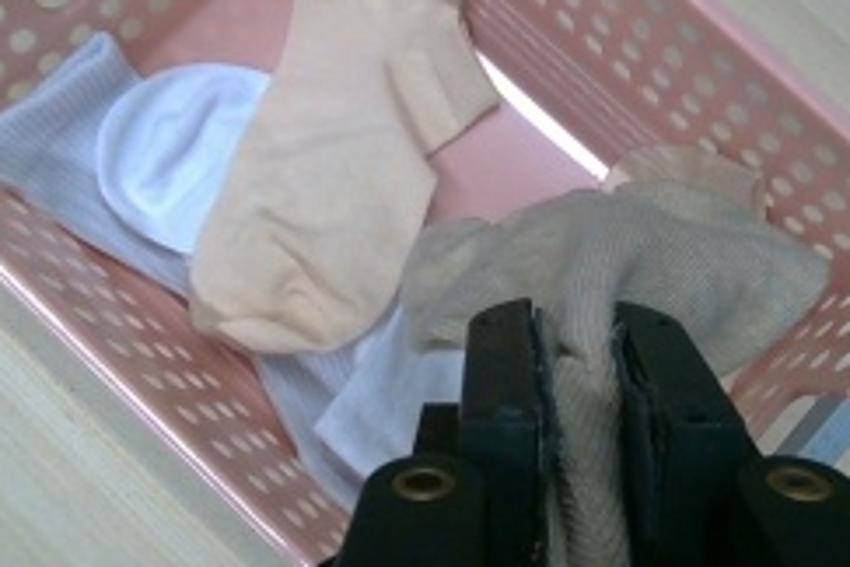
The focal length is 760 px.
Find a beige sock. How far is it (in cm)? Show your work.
Location: (383, 85)
Edge pixels: (259, 113), (432, 181)
Apparent span = sqrt((432 - 259)^2 + (181 - 113)^2) = 186 px
True span ≈ 7.6 cm
Distance from the camera = focal length * true span / apparent span = 760 * 7.6 / 186 = 31.1 cm
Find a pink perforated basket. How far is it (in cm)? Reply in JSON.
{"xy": [624, 50], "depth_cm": 28.8}
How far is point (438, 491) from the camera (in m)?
0.071
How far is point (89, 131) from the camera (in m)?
0.295
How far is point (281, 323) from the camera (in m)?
0.279
